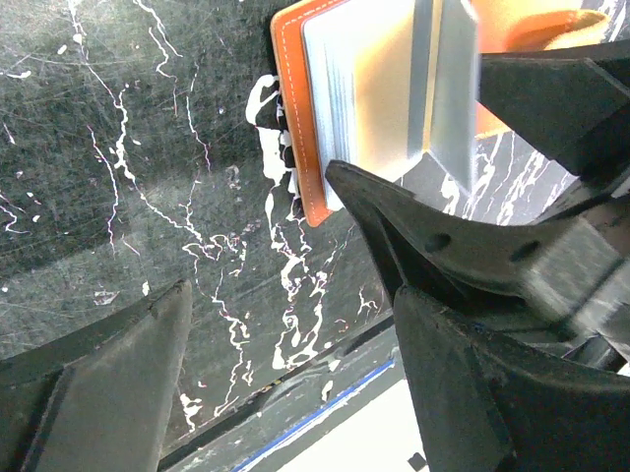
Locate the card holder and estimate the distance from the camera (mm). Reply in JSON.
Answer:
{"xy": [360, 89], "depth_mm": 184}

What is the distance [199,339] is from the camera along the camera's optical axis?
0.224 meters

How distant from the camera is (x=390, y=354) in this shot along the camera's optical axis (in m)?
0.417

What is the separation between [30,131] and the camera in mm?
122

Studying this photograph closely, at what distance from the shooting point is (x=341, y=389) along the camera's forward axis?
389 mm

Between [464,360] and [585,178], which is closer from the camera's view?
[464,360]

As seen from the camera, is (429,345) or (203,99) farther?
(203,99)

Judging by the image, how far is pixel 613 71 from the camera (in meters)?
0.156

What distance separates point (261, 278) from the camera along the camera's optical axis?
22.9 centimetres

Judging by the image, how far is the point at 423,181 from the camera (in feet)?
0.913

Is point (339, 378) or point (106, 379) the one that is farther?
point (339, 378)

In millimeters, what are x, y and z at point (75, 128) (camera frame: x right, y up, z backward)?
(-75, 34, -129)

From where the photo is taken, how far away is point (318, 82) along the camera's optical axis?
170 millimetres

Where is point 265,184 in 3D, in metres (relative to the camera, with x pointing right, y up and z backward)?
(-0.023, 0.023, -0.193)

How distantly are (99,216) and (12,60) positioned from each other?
0.057 metres

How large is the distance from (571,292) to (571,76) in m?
0.117

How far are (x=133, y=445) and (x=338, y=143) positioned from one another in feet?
0.466

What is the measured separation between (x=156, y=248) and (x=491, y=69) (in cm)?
16.7
